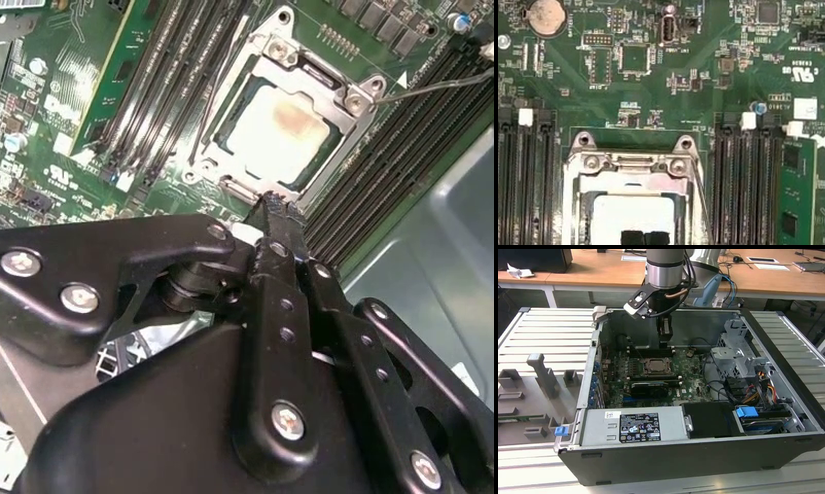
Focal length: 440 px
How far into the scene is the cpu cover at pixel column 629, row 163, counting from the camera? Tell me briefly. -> About 23.6 centimetres from the camera.
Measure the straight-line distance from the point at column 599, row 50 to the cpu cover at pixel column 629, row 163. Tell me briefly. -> Around 6.3 centimetres, point to point.
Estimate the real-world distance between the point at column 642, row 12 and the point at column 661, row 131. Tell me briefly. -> Approximately 6.6 centimetres.
